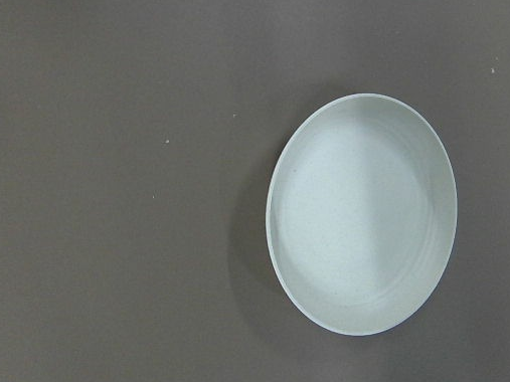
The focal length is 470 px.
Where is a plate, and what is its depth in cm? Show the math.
Location: (361, 201)
Endpoints: (361, 93), (361, 334)
Span in pixels = 334 - 93 = 241 px
True span ≈ 19.5 cm
Distance from the camera = focal length * true span / span in pixels = 470 * 19.5 / 241 = 38.0 cm
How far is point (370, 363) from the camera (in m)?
0.406
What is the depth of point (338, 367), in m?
0.389
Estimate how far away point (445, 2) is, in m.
0.442
